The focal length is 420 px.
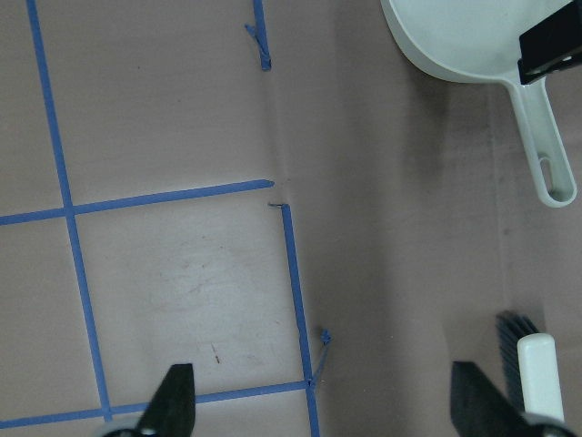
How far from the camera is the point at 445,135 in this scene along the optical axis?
469 millimetres

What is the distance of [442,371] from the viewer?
494 millimetres

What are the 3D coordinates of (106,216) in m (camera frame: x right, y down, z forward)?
(-0.209, -0.005, 0.472)

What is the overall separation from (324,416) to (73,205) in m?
0.376

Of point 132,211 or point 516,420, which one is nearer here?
point 516,420

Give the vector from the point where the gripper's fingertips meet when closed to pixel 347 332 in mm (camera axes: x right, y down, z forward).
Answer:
(51, 73, 328)

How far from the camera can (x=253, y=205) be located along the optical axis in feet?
1.552

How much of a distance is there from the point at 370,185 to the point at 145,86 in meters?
0.270

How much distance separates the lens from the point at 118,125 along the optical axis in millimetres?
463

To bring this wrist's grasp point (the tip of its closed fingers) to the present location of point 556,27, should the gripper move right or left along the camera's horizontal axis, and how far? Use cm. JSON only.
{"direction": "right", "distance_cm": 15.5}

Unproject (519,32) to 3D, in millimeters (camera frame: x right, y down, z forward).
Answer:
(246, -204, 457)

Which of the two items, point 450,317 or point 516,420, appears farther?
point 450,317

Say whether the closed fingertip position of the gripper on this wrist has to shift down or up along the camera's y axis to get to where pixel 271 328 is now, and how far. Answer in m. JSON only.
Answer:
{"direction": "down", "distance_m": 0.067}

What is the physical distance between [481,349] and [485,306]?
0.051 metres

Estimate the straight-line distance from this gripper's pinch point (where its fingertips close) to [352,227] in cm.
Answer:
32.5

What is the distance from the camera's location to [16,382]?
48.8cm

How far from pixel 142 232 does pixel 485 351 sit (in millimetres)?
418

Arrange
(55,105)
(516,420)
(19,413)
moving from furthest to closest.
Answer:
(19,413) > (55,105) > (516,420)

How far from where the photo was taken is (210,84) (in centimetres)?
46.0

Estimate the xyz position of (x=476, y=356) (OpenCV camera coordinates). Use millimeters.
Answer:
(214, 159, 493)

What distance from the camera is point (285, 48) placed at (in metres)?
0.458

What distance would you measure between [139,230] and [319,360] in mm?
254

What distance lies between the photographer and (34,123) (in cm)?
46.1

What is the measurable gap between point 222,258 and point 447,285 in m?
0.260

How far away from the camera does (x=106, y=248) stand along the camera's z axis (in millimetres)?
475

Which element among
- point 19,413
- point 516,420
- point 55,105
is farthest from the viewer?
point 19,413
